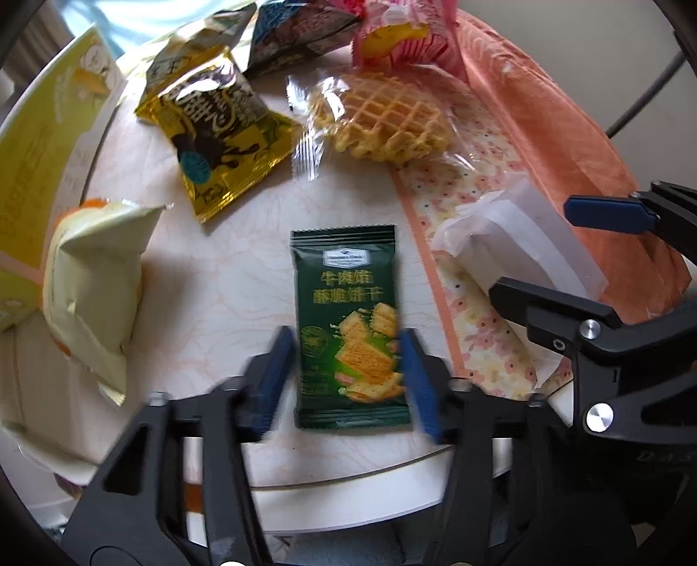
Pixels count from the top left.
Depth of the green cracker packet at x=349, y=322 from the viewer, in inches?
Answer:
Along the camera's viewing axis, the green cracker packet at x=349, y=322 is 4.4 in out.
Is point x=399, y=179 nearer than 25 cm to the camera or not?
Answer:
Yep.
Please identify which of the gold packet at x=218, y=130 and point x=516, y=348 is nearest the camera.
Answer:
In this photo, of the gold packet at x=218, y=130 and point x=516, y=348, the one closer to the camera is point x=516, y=348.
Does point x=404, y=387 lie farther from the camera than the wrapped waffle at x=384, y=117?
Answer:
Nope.
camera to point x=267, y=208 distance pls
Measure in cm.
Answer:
Point x=267, y=208 sits 14.7 cm from the camera.
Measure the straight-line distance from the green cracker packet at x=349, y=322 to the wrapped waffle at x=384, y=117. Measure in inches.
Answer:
A string stretched from the green cracker packet at x=349, y=322 to the wrapped waffle at x=384, y=117 would measure 4.6 in.
